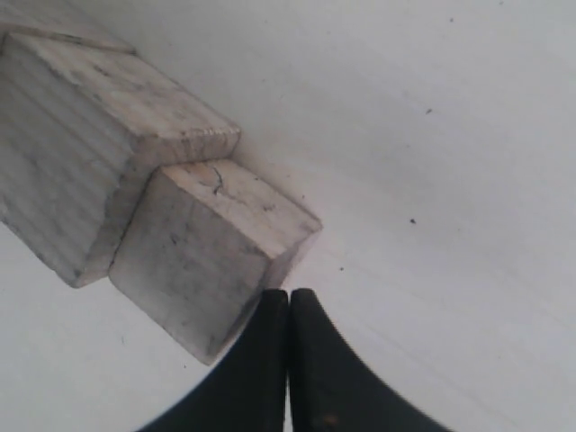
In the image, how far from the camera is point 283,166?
0.140m

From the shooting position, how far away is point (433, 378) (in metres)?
0.134

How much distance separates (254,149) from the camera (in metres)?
0.143

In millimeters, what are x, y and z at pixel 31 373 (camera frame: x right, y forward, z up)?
(-119, 208, -82)

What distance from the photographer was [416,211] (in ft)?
0.419

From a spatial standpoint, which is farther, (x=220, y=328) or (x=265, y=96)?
(x=265, y=96)

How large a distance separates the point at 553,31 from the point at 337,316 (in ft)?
0.322

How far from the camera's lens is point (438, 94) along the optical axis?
11.9 cm

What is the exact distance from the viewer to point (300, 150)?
5.39 inches

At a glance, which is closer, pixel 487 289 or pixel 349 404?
pixel 349 404

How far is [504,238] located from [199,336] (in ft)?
0.280

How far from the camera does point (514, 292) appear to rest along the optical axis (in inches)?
4.82

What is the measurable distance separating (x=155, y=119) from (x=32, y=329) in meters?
0.145

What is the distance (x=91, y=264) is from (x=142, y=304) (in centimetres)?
1.7

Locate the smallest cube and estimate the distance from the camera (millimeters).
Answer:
(206, 265), 110 millimeters

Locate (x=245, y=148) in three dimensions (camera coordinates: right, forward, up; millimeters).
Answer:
(-13, 144, 16)

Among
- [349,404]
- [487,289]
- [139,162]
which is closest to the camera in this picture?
[349,404]

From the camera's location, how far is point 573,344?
4.66 inches
